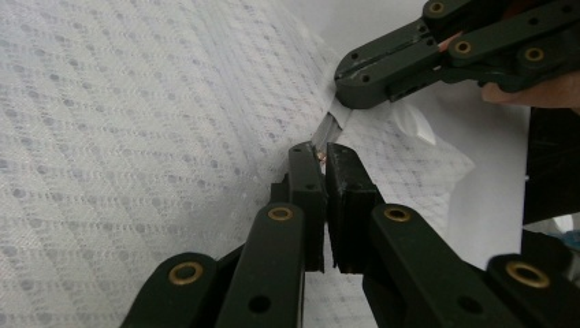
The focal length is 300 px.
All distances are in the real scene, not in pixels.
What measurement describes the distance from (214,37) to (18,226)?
90 mm

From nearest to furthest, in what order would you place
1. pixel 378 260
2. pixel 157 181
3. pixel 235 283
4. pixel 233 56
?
pixel 235 283 < pixel 378 260 < pixel 157 181 < pixel 233 56

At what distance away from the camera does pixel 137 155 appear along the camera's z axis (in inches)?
3.77

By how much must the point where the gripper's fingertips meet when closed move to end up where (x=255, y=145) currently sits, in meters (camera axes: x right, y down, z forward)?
(-0.023, -0.009, 0.003)

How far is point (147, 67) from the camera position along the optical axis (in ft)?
0.344

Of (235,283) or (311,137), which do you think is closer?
(235,283)

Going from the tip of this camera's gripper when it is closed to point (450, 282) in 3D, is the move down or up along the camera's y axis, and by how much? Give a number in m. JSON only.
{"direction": "down", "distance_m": 0.019}

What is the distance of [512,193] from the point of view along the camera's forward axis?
7.25 inches

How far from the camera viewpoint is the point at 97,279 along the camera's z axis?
3.24 inches

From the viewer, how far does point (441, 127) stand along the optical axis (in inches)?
6.68

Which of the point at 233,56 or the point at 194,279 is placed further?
the point at 233,56

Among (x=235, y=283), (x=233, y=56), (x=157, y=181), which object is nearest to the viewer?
(x=235, y=283)

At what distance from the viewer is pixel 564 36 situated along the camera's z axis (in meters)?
0.100

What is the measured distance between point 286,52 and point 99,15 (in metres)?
0.072

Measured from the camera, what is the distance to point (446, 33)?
0.119m

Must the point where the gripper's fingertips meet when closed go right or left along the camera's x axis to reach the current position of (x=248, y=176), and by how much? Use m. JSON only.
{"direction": "left", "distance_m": 0.025}

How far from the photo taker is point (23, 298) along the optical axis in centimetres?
7.5

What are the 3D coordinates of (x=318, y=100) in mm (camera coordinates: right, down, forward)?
(13, -29, 134)

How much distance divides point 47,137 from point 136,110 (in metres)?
0.026

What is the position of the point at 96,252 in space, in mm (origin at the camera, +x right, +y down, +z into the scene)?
(-55, 25, 84)

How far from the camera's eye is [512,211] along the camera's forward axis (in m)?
0.179

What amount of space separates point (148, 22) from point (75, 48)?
1.03 inches

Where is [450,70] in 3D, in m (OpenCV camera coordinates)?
(0.061, -0.036, 0.113)

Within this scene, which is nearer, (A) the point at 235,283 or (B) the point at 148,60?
(A) the point at 235,283

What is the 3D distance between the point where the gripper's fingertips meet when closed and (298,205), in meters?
0.035

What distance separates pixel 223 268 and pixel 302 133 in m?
0.074

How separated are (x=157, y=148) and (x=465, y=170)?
0.153 meters
